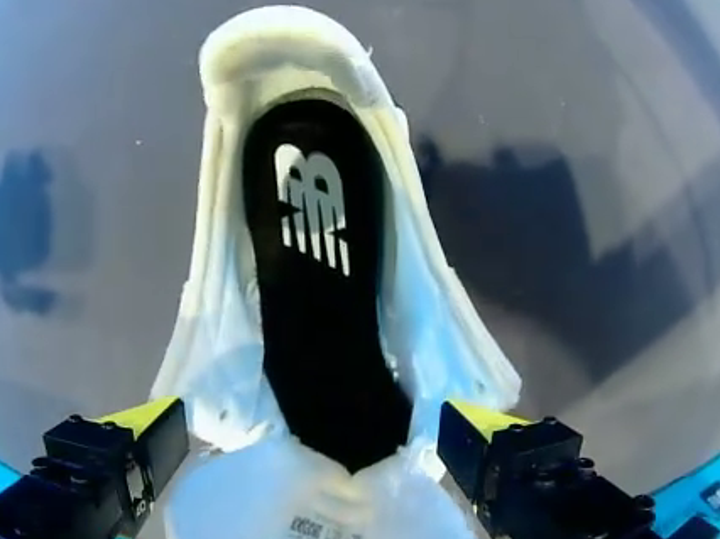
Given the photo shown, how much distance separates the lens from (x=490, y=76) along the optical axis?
18.5cm

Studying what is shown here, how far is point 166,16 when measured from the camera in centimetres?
17.3

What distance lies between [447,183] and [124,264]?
20.8cm

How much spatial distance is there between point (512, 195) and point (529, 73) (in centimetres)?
8.3

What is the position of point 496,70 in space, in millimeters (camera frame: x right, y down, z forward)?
(87, -121, 185)

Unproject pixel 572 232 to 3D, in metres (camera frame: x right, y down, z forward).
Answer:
(0.137, -0.023, 0.199)

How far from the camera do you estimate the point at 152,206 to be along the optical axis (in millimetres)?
193

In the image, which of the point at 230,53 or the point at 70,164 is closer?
the point at 230,53

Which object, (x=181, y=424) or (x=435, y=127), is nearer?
(x=181, y=424)

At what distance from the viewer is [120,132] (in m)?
0.185

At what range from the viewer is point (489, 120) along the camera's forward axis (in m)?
0.189

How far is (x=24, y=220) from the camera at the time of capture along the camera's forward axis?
0.190 meters

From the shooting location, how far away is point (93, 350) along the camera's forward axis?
206 mm

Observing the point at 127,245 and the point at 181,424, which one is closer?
the point at 181,424

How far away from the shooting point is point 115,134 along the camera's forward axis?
184mm

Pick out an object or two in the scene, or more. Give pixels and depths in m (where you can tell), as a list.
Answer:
- black insole (315, 294): 0.158 m
- white shoe (436, 313)

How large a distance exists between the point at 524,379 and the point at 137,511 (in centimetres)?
22.4

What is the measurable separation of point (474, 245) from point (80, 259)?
0.859 ft
